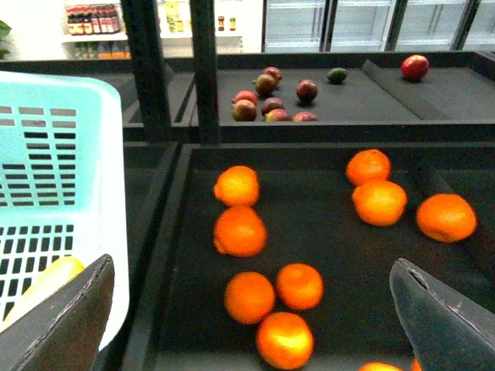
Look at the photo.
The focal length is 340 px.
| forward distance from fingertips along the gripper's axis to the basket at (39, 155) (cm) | 29.1 |
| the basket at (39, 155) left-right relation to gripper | left |
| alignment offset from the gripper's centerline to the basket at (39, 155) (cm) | 23.0 left, 9.1 down |
